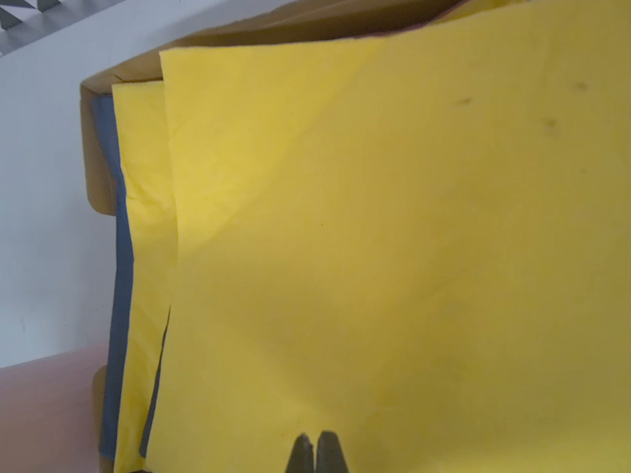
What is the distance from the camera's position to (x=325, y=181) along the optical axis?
138 mm

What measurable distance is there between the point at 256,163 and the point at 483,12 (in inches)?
3.91

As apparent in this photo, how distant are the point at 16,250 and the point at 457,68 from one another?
13.49 inches

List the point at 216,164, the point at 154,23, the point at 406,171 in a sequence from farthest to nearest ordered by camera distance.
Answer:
the point at 154,23 → the point at 216,164 → the point at 406,171

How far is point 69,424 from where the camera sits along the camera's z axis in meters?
0.16

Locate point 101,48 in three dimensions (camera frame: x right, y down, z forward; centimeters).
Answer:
(-16.8, -13.6, 26.4)

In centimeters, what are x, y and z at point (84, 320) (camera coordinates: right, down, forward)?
(-17.9, 6.2, 24.1)

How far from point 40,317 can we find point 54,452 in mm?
144

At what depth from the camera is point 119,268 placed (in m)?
0.17

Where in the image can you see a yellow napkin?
[437, 268]

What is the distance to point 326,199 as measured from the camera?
137 millimetres

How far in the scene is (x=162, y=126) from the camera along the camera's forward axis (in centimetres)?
16.3

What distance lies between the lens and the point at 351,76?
0.451 ft

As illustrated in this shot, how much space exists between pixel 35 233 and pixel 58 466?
186 millimetres

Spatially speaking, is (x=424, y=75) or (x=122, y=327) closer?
(x=424, y=75)

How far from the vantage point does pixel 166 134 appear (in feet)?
0.53

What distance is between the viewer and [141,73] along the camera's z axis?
166 mm

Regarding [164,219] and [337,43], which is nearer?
[337,43]
